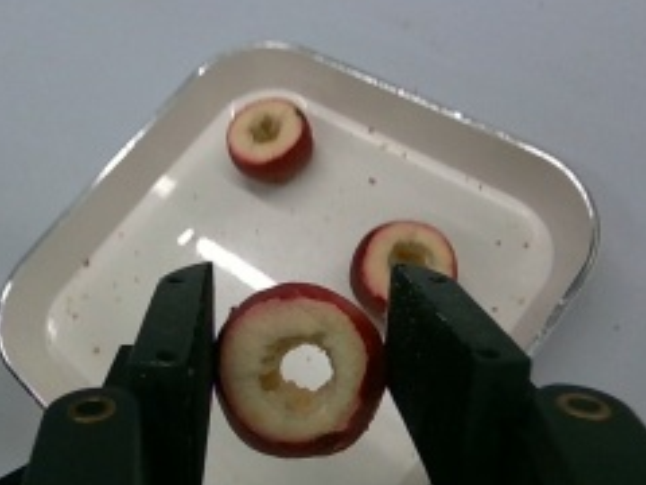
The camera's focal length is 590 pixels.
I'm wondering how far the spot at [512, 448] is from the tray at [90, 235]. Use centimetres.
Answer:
~17.8 cm
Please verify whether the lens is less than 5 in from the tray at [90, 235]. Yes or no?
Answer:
no
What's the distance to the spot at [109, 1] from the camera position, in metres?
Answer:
Maybe 0.284 m.
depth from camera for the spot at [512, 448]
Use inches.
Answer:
2.8 in, roughly.
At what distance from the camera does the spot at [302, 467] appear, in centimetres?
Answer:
Its depth is about 16.3 cm.
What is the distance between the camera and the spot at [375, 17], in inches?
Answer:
Its depth is about 9.5 in.
